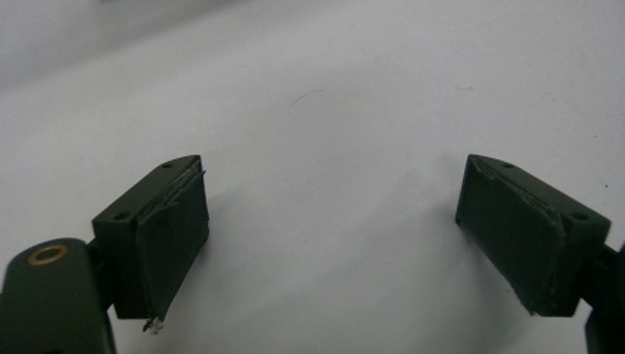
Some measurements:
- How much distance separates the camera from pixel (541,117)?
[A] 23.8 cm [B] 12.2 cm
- [B]
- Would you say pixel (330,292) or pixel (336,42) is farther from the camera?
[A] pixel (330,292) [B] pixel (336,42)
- [B]
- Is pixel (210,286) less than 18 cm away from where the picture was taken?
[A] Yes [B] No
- [A]
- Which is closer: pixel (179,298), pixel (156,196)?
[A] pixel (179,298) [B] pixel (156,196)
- [B]
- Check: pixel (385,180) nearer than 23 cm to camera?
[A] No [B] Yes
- [B]
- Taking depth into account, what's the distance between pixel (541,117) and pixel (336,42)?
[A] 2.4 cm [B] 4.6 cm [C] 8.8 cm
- [C]
